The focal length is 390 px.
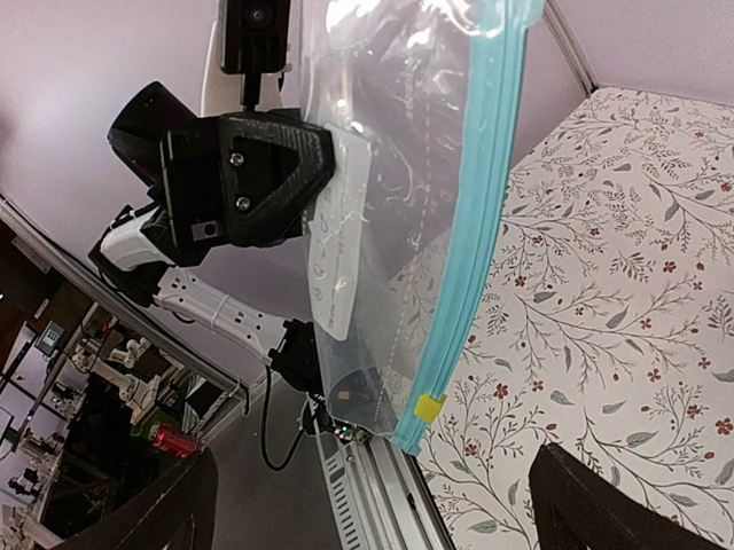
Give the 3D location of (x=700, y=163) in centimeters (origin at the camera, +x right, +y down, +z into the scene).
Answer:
(46.1, -15.3, 39.3)

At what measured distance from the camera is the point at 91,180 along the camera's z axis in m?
0.56

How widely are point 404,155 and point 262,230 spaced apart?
0.09 metres

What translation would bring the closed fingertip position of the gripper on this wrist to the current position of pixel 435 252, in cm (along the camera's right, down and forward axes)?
(1.8, -5.8, 2.2)

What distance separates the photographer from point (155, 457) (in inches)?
106.54

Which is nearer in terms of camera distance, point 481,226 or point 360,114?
point 481,226

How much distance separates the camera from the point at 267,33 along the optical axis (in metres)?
0.17

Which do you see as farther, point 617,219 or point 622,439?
point 617,219

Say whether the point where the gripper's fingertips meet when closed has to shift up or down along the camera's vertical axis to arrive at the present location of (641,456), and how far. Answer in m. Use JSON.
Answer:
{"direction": "down", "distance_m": 0.114}

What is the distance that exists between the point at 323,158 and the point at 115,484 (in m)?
3.79

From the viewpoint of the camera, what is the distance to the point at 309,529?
0.46m

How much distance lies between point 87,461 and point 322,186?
12.861ft

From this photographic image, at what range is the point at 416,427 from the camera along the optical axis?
0.522ft

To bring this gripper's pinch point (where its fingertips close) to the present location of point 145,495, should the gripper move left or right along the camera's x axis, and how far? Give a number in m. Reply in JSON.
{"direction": "left", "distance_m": 0.050}

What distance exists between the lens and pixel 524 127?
730 mm

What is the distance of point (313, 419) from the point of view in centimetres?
61.0

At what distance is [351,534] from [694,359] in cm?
43.7

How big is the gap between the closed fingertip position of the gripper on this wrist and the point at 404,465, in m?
0.40

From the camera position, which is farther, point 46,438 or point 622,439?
point 46,438

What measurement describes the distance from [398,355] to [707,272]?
0.40 metres

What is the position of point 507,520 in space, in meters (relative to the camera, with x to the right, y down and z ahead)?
(0.137, 0.244, 0.316)

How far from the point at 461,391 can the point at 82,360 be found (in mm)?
906

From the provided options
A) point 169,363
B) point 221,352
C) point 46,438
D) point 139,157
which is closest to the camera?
point 139,157

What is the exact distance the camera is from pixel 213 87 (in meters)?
0.18

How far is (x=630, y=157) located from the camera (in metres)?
0.50

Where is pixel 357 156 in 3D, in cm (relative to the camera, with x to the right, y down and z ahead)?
(-0.4, -3.7, 12.1)

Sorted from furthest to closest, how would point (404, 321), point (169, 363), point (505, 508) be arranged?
point (169, 363) > point (505, 508) > point (404, 321)
